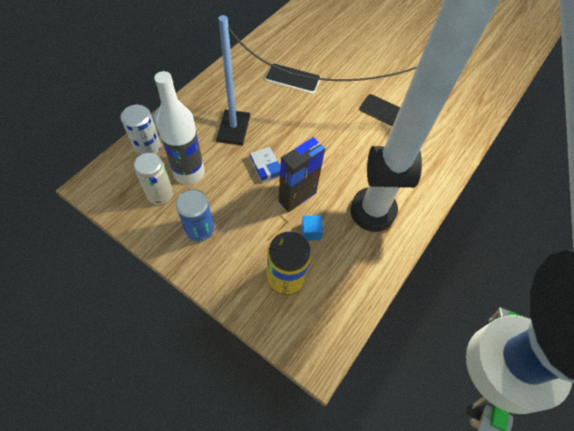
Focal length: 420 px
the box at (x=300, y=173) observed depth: 0.87 meters.
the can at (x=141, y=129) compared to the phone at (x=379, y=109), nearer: The can.
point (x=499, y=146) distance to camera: 2.16 meters.
